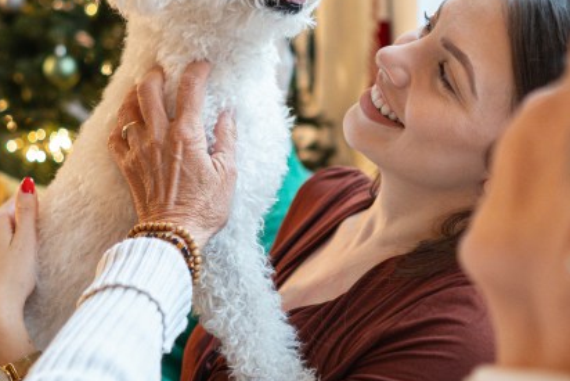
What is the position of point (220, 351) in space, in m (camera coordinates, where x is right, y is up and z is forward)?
(-0.09, -0.22, 1.20)

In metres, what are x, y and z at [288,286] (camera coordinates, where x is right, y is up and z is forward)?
(0.00, -0.15, 1.38)

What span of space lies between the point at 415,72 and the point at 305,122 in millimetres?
2199

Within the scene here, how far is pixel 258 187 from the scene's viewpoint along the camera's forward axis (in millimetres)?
1311

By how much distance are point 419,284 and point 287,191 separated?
0.71 metres

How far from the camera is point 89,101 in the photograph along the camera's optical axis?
316cm

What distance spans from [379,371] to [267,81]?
57 cm

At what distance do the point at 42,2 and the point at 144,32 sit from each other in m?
2.10

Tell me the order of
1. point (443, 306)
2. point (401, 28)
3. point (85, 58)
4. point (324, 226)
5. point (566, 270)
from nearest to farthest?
point (566, 270) < point (443, 306) < point (324, 226) < point (401, 28) < point (85, 58)

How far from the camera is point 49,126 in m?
3.09

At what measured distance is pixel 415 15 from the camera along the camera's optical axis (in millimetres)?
2295

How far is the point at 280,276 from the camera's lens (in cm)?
145

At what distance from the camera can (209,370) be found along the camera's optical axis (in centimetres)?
124

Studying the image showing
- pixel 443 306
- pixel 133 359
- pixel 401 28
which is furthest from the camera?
pixel 401 28

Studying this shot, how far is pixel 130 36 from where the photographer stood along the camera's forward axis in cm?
140

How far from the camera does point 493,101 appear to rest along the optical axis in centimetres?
107

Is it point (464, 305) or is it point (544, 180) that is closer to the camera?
point (544, 180)

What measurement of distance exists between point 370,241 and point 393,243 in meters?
0.05

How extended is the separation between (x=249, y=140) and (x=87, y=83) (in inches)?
81.5

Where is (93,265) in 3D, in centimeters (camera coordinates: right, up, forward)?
(-28, -11, 124)

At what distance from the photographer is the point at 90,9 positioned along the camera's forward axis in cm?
312

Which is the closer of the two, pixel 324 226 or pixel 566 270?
pixel 566 270

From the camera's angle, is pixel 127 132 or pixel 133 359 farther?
pixel 127 132
